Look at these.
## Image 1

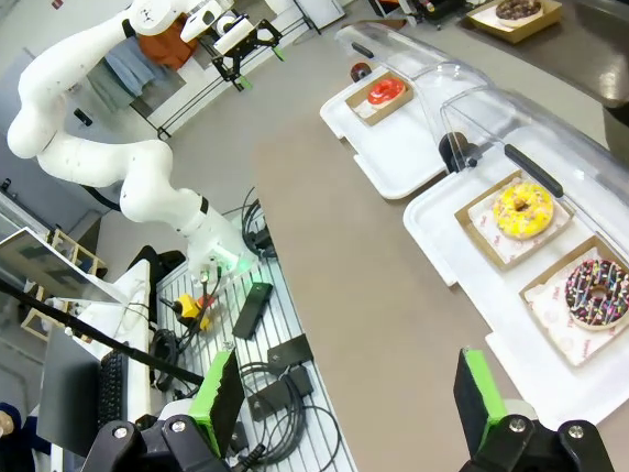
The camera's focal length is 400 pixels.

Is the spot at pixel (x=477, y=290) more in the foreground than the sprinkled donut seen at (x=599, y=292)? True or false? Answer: false
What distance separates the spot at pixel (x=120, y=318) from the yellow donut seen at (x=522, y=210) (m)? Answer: around 1.223 m
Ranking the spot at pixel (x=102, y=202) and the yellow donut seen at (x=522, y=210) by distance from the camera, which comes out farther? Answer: the spot at pixel (x=102, y=202)
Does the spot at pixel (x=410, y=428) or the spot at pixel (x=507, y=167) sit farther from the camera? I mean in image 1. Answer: the spot at pixel (x=507, y=167)
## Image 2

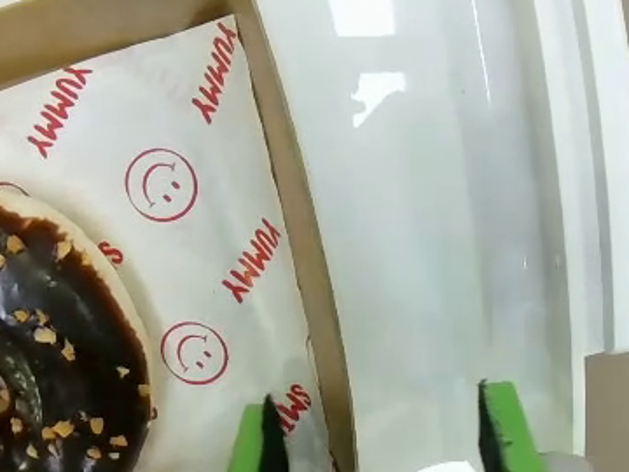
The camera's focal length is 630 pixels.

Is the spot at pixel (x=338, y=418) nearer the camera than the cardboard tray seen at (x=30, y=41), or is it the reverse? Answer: the cardboard tray seen at (x=30, y=41)
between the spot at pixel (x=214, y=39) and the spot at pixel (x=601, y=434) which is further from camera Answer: the spot at pixel (x=601, y=434)
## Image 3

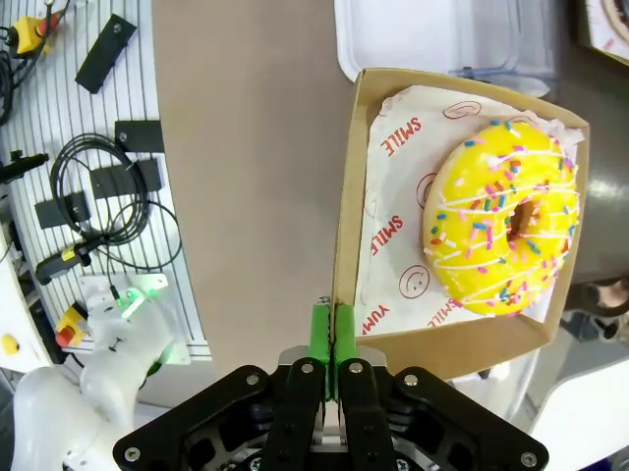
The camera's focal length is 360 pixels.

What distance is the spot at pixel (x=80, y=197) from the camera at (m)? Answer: around 0.622 m
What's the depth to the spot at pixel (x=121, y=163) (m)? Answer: around 0.588 m
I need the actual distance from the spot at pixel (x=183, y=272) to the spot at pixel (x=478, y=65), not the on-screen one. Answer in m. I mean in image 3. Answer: around 0.632 m
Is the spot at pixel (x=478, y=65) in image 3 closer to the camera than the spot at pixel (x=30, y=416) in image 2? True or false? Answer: false
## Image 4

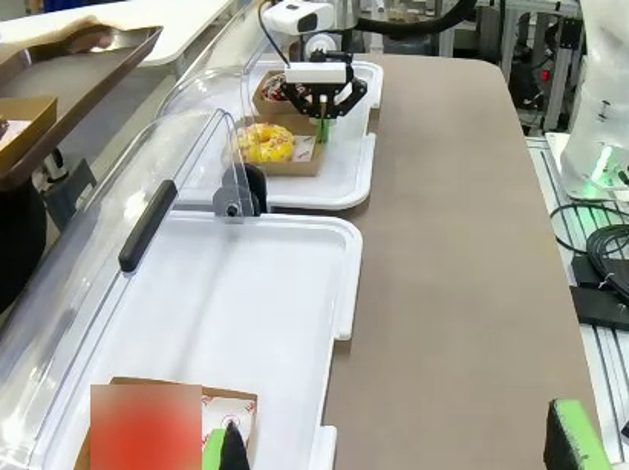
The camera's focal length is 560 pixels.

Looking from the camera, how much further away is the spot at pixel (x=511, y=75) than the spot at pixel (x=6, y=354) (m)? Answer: around 2.387 m
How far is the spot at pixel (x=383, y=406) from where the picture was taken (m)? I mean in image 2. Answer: around 0.161 m
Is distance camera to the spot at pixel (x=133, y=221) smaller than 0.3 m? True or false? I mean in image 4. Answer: false
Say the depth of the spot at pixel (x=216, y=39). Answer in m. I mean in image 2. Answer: around 0.137 m
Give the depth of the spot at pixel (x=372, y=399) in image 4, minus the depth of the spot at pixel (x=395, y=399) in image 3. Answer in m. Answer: 0.393 m
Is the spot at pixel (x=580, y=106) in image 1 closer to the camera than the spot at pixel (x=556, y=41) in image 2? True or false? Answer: false
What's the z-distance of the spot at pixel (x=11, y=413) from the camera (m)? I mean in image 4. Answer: around 0.306 m
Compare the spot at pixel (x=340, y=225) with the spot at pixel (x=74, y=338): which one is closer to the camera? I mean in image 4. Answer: the spot at pixel (x=74, y=338)
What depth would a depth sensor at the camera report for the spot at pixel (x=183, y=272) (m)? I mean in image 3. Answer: around 0.688 m
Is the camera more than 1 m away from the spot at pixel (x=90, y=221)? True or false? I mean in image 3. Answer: false
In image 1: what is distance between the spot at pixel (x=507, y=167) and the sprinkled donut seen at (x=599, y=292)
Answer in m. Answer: around 0.290 m
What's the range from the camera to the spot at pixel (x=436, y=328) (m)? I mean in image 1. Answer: around 0.552 m
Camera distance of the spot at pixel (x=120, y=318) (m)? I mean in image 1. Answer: around 1.225 m
